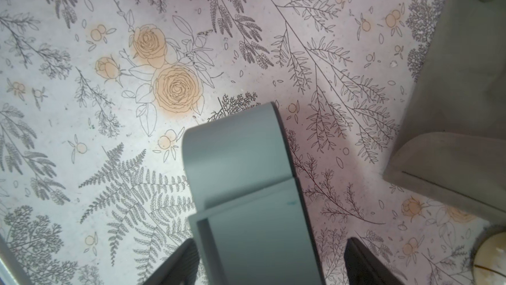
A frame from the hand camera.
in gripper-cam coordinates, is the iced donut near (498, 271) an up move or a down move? Down, as the camera sees it.
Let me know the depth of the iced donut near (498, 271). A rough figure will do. Approximately 7 inches.
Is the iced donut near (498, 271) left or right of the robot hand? Looks like right.
